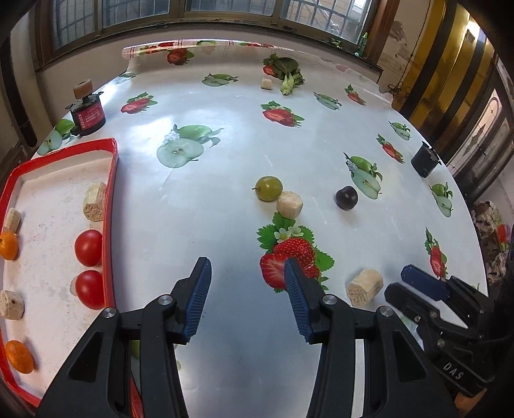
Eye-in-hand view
Moving the dark purple plum over to the glossy white oilcloth requires a horizontal shift in the frame to the left.
direction to move the round green grape to reach the shallow red-rimmed tray at (111, 193), left or right: left
The round green grape at (269, 188) reaches the red label at (88, 116) after moving, by the camera's directions, 276 mm left, 130 mm up and 20 mm forward.
Camera depth of the leafy green vegetable relative to the red label: farther.
With the leafy green vegetable as reference, camera depth of the dark purple plum: closer.
With the leafy green vegetable as reference, camera depth of the shallow red-rimmed tray at (111, 193): closer.
Relative to the shallow red-rimmed tray at (111, 193), the leafy green vegetable is on the right in the image.
